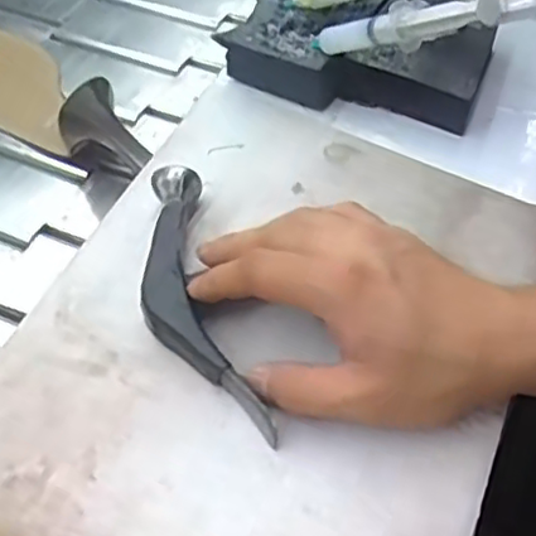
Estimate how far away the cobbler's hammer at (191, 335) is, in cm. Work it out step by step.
Edges: (185, 166), (271, 446)
True span parallel to the image plane ~ 15.2 cm
Span in the image = sqrt((271 - 185)**2 + (446 - 166)**2) = 293 px
Focal length ~ 770 px
Depth = focal length * true span / span in the image = 770 * 15.2 / 293 = 39.9 cm
